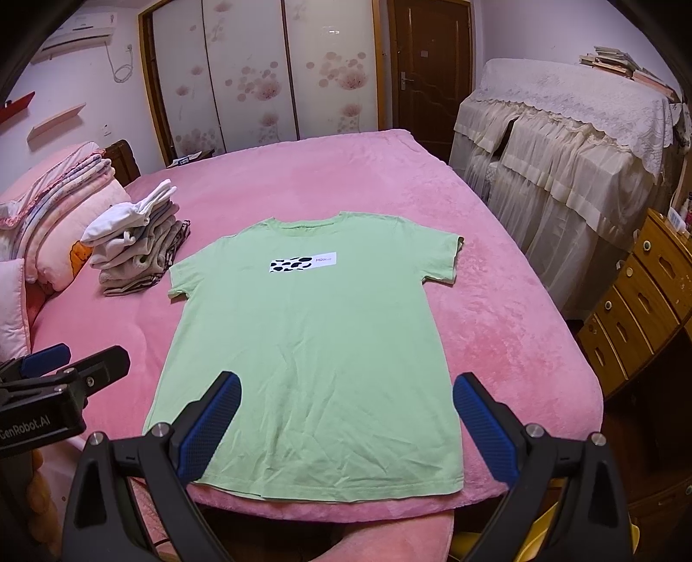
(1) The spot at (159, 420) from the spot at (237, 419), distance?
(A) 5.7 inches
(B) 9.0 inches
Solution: (A) 5.7 inches
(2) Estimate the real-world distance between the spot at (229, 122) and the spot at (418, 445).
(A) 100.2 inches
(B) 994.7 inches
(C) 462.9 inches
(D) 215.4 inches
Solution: (A) 100.2 inches
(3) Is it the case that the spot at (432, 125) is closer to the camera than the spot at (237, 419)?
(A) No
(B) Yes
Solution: (A) No
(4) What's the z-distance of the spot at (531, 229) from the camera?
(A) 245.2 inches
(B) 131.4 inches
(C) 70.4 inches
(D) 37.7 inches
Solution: (D) 37.7 inches
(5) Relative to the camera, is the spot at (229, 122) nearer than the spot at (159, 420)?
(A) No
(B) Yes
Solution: (A) No
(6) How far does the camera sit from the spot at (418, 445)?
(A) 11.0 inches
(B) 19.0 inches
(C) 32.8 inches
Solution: (A) 11.0 inches
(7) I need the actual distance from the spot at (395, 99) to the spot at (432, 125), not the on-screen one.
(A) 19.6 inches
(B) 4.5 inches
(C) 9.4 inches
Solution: (A) 19.6 inches
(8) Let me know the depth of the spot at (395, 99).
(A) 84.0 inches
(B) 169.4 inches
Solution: (A) 84.0 inches
